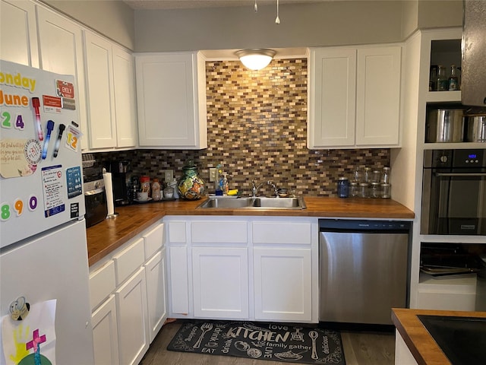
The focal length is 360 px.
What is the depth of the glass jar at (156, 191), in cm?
301.6
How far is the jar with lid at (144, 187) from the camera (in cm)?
296.9
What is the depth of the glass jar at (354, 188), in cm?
301.8
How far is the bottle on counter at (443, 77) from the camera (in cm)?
243.6
